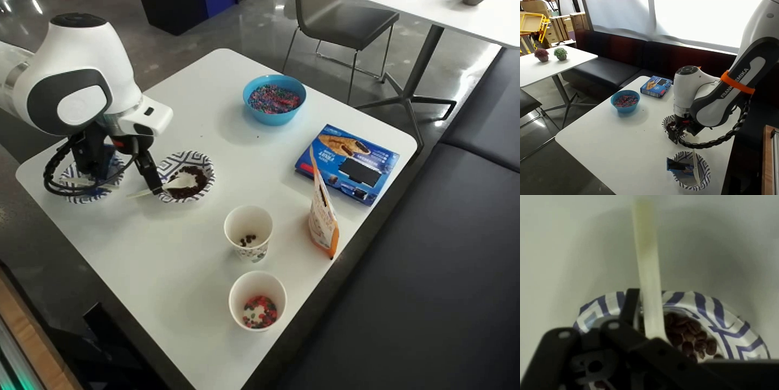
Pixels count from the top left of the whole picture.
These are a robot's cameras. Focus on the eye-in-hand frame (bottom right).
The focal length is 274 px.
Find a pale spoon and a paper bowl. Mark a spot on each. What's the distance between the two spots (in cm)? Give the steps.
Pale spoon: pixel (648, 274), depth ≈ 15.5 cm
Paper bowl: pixel (690, 299), depth ≈ 16.2 cm
Difference across the image ≈ 2.8 cm
Depth difference = 16.2 − 15.5 = 0.7 cm
Distance = √(difference across the image² + depth difference²) = √(2.8² + 0.7²) = 2.9 cm
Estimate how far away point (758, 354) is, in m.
0.164
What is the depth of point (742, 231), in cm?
17.8
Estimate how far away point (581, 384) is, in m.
0.110
